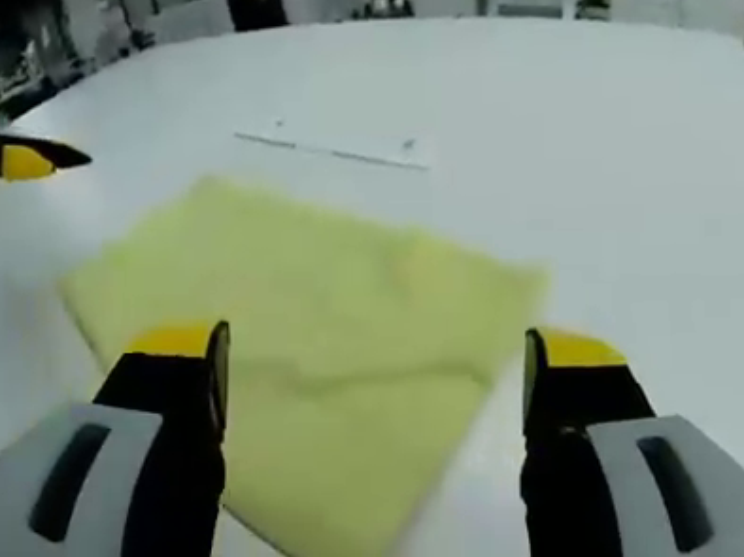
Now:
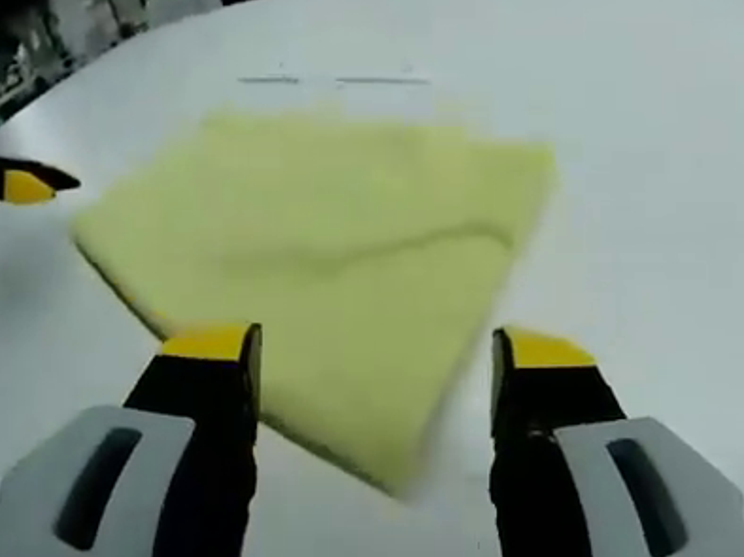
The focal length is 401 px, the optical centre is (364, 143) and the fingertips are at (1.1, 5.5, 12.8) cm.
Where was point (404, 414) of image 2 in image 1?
[363, 541]
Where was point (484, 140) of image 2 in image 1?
[474, 251]
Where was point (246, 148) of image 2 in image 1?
[235, 226]
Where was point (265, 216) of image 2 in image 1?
[249, 315]
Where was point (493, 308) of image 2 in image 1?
[457, 455]
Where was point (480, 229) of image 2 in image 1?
[458, 366]
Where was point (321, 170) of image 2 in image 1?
[308, 270]
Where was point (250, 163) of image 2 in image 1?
[238, 246]
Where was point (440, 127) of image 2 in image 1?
[431, 231]
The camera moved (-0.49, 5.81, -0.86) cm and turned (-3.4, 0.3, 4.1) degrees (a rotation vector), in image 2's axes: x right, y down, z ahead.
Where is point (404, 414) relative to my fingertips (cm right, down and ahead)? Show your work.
Same point in image 1: (363, 541)
Lens distortion: too large to triangulate
Depth by eye: about 12.7 cm
Right of the camera: about 1.5 cm
Down from the camera: about 10.3 cm
From the fingertips = (right, down, depth) - fingertips = (1.5, 10.3, 12.7) - (1.1, 5.5, 12.8) = (0.4, 4.8, -0.1) cm
Would closing now pinch that exact spot? no
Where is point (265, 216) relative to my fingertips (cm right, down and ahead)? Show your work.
Same point in image 1: (249, 315)
Lens distortion: too large to triangulate
Depth by eye: about 25.8 cm
Right of the camera: about -6.6 cm
Down from the camera: about 4.8 cm
From the fingertips = (right, down, depth) - fingertips = (-6.6, 4.8, 25.8) - (1.1, 5.5, 12.8) = (-7.7, -0.7, 13.0) cm
Would closing now pinch that exact spot? no
